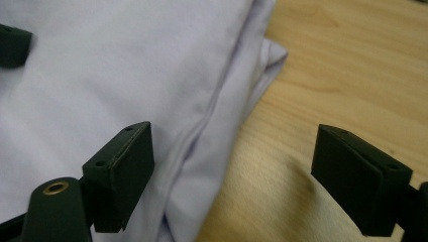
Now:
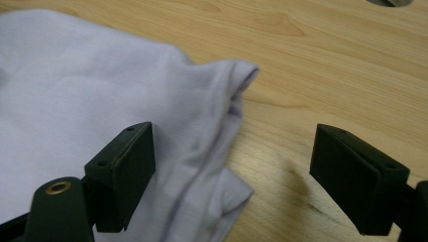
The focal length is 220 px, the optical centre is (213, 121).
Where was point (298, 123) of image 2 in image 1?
[329, 105]
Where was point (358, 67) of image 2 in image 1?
[393, 58]
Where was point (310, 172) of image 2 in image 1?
on the gripper
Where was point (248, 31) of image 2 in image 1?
[283, 20]
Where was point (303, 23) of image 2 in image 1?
[337, 15]
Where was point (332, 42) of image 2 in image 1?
[367, 34]
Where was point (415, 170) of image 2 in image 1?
out of view
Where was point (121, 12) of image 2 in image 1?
out of view
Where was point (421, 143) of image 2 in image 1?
out of view
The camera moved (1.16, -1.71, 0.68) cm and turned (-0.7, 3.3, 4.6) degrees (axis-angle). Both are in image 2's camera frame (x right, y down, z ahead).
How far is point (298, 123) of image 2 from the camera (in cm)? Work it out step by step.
Match in image 1: (329, 105)
Lens distortion: small
With the camera's turn undone = (329, 105) rotated by (0.7, -3.3, -4.6) degrees = (312, 94)
Parallax in y = 94 - 123 = -29 px
Pixels from centre = 94 - 121 = -27 px
Depth = (focal length * move down - pixels from centre * move ahead) / parallax = (220 * (-1.71) - (-27) * 0.68) / (-29) = (-376.2 - (-18.36)) / (-29) = -357.84 / (-29) = 12.3 cm
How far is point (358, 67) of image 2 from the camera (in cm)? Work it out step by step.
Match in image 1: (393, 58)
Lens distortion: small
With the camera's turn undone = (393, 58) rotated by (0.7, -3.3, -4.6) degrees = (368, 45)
Parallax in y = 45 - 67 = -22 px
Pixels from centre = 45 - 121 = -76 px
Depth = (focal length * move down - pixels from centre * move ahead) / parallax = (220 * (-1.71) - (-76) * 0.68) / (-22) = (-376.2 - (-51.68)) / (-22) = -324.52 / (-22) = 14.8 cm
